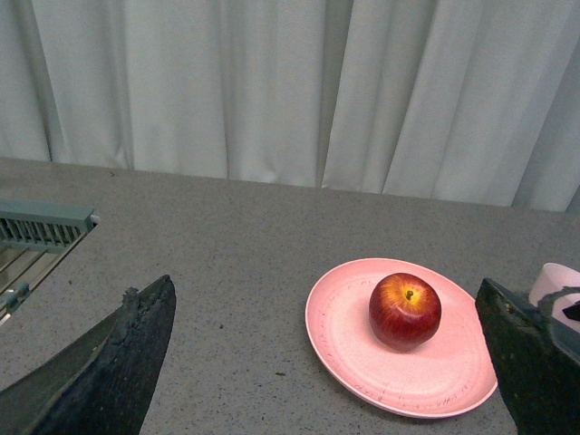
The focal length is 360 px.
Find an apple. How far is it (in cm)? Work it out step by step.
Location: (403, 304)
Endpoints: (384, 277), (423, 343)
Apparent span = √((423 - 384)² + (343 - 277)²) = 77 px
Real span ≈ 8.0 cm
Distance = focal length × real span / apparent span = 360 × 8.0 / 77 = 37.4 cm
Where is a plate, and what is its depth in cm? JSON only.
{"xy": [439, 380], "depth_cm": 38.9}
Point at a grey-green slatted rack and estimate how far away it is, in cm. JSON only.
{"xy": [39, 231], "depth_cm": 65.1}
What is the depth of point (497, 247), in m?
0.62
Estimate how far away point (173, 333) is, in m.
0.43
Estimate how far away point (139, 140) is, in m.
0.74
